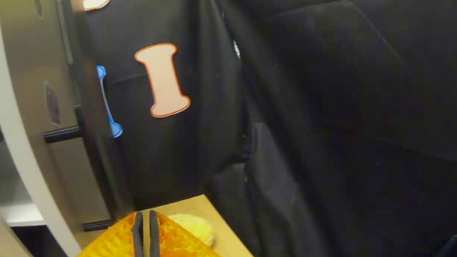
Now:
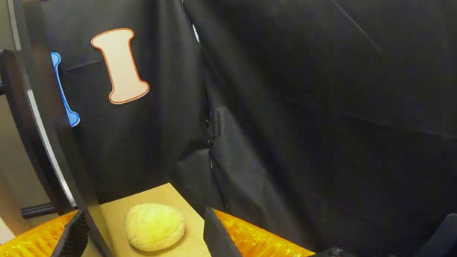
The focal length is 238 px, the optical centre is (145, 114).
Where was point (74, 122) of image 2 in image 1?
[116, 133]
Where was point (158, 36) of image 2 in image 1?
[200, 51]
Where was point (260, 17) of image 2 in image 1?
[299, 37]
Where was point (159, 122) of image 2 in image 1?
[198, 136]
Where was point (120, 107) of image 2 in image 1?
[161, 121]
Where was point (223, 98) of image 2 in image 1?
[261, 115]
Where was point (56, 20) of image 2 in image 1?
[101, 33]
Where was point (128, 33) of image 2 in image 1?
[170, 49]
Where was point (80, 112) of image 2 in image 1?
[122, 124]
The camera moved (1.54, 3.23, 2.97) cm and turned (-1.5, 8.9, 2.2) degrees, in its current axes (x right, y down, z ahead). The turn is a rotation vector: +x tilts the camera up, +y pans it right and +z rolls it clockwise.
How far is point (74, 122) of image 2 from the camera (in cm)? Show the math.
In image 1: (116, 133)
Lens distortion: small
Corrected for the turn = (116, 133) rotated by (1.5, -8.9, -2.2) degrees = (78, 129)
Disparity in y = 129 - 122 = 7 px, too small to triangulate
Depth by eye ≈ 78.9 cm
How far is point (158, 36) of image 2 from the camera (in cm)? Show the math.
In image 1: (200, 51)
Lens distortion: too large to triangulate
Depth by eye ≈ 90.7 cm
